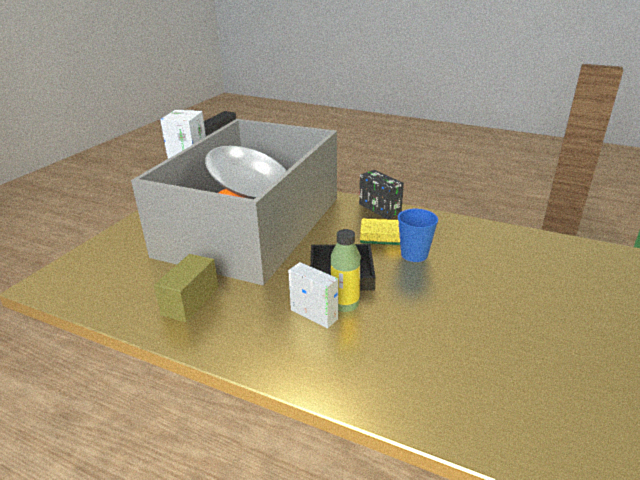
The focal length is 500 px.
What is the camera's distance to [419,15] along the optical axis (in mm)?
3584

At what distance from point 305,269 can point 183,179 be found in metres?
0.394

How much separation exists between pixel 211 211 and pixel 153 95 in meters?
3.407

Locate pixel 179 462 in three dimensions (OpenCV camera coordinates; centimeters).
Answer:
(-39.1, 61.9, 140.0)

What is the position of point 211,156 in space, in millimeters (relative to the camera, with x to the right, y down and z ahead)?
(-227, -175, 1055)

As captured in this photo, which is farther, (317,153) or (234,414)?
(234,414)

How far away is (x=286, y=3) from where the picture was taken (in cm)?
400.2

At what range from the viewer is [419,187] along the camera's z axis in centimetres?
287.5

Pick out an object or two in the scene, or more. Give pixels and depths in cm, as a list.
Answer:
- sponge (380, 232): 102.7 cm
- block (186, 287): 82.0 cm

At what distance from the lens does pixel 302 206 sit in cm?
102.8

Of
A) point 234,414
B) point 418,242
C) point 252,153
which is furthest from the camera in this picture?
point 234,414

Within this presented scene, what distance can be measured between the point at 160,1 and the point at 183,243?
136.74 inches

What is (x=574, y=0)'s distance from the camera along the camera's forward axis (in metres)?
3.124

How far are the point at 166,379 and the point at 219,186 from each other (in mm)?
802

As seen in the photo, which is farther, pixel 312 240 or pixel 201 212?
pixel 312 240

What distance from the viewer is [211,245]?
3.041ft

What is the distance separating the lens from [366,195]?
1160 millimetres

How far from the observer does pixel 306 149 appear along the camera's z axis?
1.179 meters
